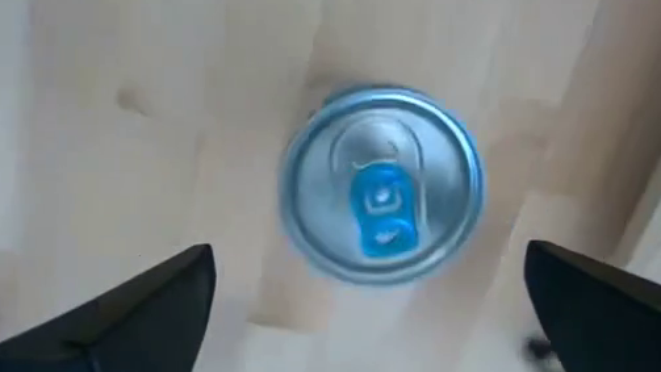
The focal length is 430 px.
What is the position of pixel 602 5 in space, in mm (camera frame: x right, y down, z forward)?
(142, -94, 222)

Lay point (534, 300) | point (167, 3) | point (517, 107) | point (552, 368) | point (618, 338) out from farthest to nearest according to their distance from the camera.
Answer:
point (552, 368), point (517, 107), point (167, 3), point (534, 300), point (618, 338)

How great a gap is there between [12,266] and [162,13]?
6.62 inches

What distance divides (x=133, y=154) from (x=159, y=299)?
0.173m

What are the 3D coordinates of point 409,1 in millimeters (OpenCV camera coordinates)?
(40, -93, 217)

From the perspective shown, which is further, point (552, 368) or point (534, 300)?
point (552, 368)

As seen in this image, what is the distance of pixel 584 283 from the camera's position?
8.4 centimetres

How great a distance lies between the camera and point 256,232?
0.244 m

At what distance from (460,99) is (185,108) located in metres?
0.147

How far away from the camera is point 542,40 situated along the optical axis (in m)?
0.225

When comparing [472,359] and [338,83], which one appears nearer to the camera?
[338,83]

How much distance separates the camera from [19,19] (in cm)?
20.9

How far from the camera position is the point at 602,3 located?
22.2 centimetres

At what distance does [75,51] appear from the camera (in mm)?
214

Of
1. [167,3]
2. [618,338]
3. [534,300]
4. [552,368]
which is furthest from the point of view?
[552,368]

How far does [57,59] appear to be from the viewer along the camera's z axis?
0.704ft

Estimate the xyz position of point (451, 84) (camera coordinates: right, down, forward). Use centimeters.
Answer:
(6.5, -5.4, 22.9)

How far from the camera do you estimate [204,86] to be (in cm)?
22.2

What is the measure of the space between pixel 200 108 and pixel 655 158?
258 mm

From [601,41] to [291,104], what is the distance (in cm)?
16.8

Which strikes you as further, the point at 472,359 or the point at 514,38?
the point at 472,359

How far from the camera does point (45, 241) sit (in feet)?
0.783

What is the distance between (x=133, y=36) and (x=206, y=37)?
0.120ft
